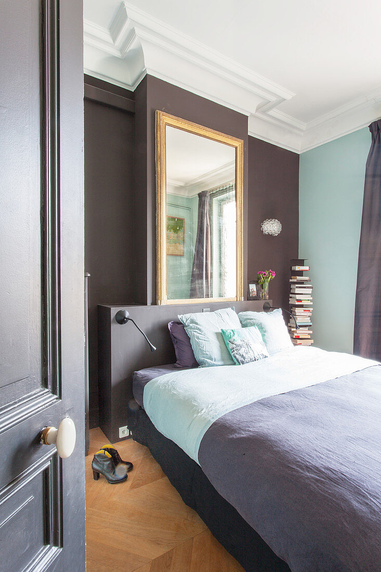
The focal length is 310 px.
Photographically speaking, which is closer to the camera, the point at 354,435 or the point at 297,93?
the point at 354,435

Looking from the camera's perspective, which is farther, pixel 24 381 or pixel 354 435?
pixel 354 435

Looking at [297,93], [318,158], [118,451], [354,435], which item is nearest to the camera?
[354,435]

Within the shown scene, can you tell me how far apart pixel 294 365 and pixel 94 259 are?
1.74 meters

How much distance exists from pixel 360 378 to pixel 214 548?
120cm

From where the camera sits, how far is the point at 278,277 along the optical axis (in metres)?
3.79

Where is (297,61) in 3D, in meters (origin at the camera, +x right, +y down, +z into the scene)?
(0.92, -1.92, 2.65)

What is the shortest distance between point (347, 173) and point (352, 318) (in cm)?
161

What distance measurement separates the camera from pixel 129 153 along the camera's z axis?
2.73 m

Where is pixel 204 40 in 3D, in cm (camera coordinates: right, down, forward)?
(11, -192, 243)

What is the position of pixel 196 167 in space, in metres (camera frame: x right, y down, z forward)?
(0.06, -1.07, 2.78)

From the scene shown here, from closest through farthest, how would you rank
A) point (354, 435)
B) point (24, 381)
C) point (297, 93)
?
point (24, 381)
point (354, 435)
point (297, 93)

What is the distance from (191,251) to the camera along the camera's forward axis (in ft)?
8.98

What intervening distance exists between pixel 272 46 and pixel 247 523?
314cm

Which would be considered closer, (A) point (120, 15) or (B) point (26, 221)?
(B) point (26, 221)

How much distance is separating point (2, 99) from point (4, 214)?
180 mm

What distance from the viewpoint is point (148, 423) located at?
77.8 inches

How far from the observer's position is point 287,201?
3.87m

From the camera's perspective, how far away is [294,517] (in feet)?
2.89

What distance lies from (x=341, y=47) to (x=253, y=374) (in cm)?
267

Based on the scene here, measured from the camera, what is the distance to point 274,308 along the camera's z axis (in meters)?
3.31

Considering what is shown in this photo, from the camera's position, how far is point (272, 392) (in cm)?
164

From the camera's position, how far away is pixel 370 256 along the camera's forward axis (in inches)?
123
